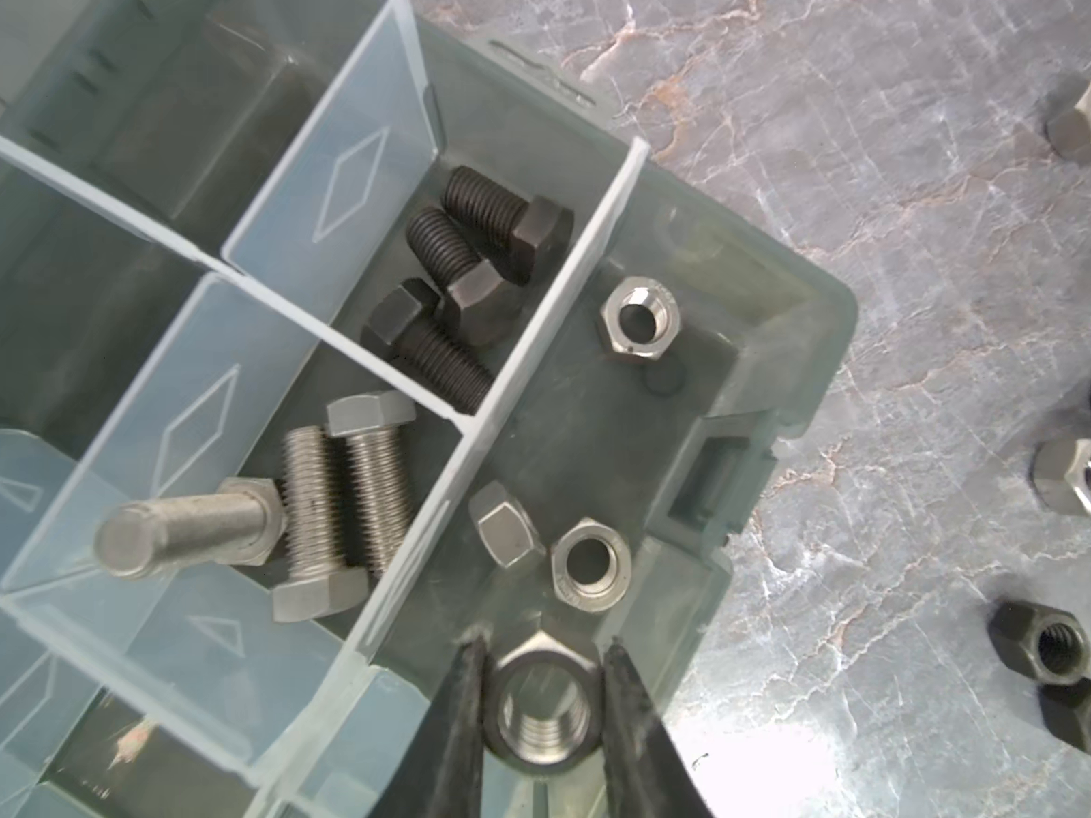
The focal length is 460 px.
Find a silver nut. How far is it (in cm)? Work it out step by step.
Position in the image: (1086, 472)
Edges: (1087, 439), (1087, 515)
Size in pixels = 515 - 439 = 76 px
True size ≈ 2.3 cm
Depth = focal length · true size / size in pixels = 460 · 2.3 / 76 = 13.9 cm
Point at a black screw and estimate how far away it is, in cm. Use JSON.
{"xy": [400, 333], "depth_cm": 12.7}
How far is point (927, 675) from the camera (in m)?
0.151
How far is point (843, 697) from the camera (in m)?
0.149
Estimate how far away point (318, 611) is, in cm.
11.9
